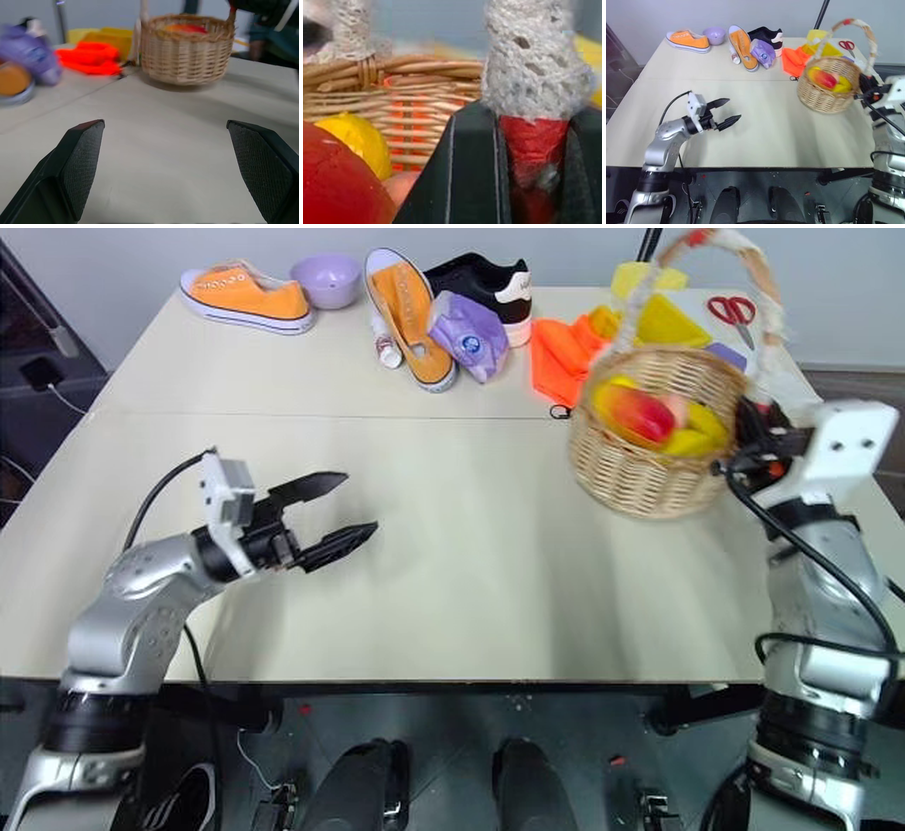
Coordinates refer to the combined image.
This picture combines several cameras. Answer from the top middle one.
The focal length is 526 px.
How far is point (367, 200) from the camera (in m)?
0.163
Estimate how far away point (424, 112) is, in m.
0.280
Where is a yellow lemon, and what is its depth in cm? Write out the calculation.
Pixel: (362, 138)
Edges: (333, 116), (390, 163)
Span in the image = √((390 - 333)² + (163 - 116)²) = 74 px
True span ≈ 3.4 cm
Distance from the camera = focal length · true span / span in the image = 526 · 3.4 / 74 = 24.2 cm
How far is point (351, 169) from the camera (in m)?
0.169
